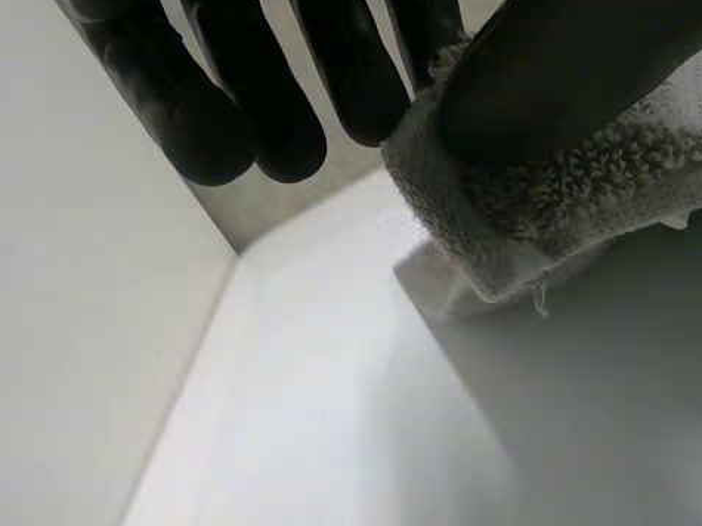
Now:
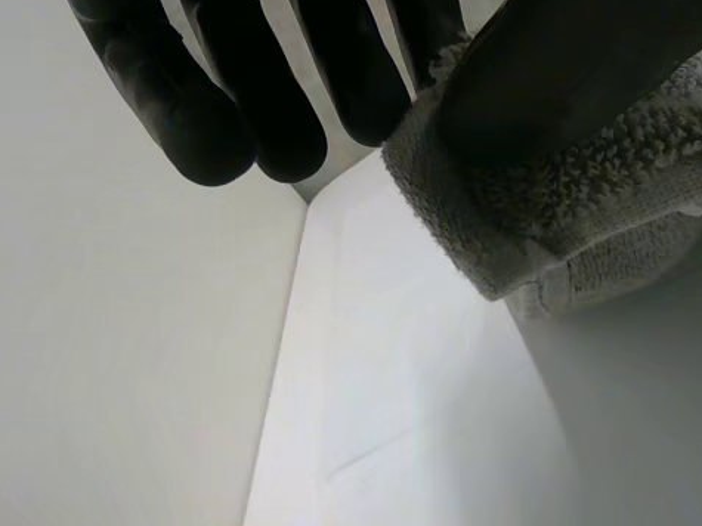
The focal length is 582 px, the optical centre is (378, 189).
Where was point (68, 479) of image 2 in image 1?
out of view
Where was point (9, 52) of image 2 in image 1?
out of view
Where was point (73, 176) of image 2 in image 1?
out of view
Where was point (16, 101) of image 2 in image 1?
out of view
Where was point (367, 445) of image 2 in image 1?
out of view
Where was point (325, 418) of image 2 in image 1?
out of view
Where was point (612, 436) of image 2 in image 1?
out of view
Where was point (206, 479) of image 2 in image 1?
out of view
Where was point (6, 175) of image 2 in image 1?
out of view
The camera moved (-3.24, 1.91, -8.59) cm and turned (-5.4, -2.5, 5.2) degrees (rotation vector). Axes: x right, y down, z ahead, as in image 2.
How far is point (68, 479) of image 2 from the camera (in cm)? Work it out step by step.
Match in image 1: out of view, so can't triangulate
Estimated depth: about 29.9 cm
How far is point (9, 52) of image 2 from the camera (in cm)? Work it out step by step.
Match in image 1: out of view, so can't triangulate
Estimated depth: about 45.9 cm
